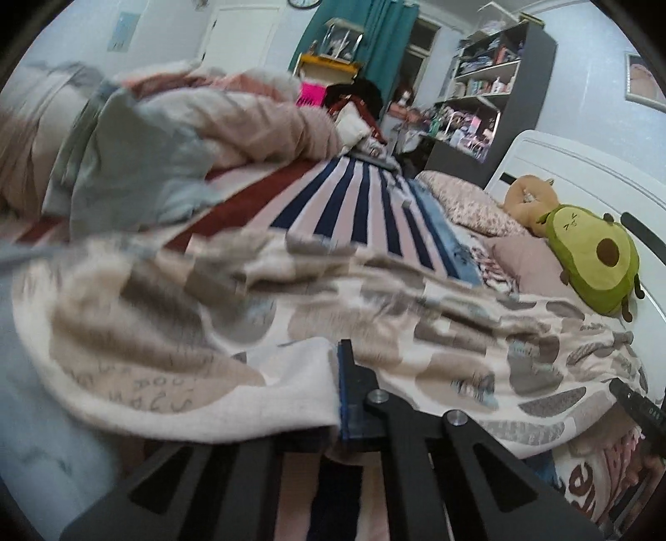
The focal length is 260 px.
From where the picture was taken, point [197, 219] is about three hundred fifty millimetres away.
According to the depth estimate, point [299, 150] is seven hundred forty-four millimetres from the camera.
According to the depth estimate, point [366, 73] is one thousand nine hundred ninety-nine millimetres from the camera.
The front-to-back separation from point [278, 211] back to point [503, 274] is ninety-eight millimetres.
